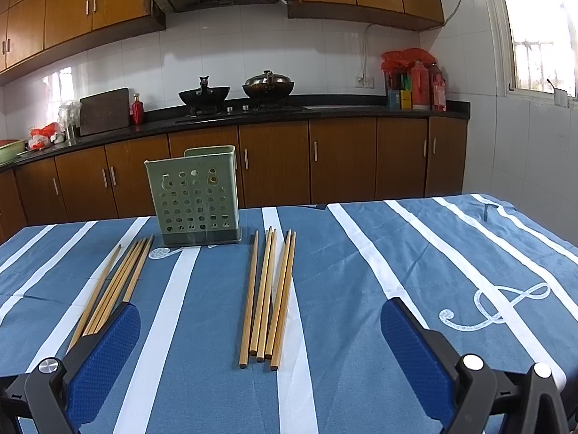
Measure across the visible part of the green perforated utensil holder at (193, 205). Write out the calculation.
True size ≈ 13.0 cm
Edges: (153, 202), (237, 194)
Size in the image = √((237 − 153)² + (202 − 194)²) = 84 px
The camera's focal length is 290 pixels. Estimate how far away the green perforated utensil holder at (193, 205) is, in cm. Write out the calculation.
Distance = focal length × true size / size in the image = 290 × 13.0 / 84 = 44.9 cm
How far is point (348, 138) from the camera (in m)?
1.537
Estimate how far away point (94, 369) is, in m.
0.069
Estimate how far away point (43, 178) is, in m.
1.431
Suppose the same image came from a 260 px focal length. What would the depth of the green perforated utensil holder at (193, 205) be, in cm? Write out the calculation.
Distance = focal length × true size / size in the image = 260 × 13.0 / 84 = 40.2 cm
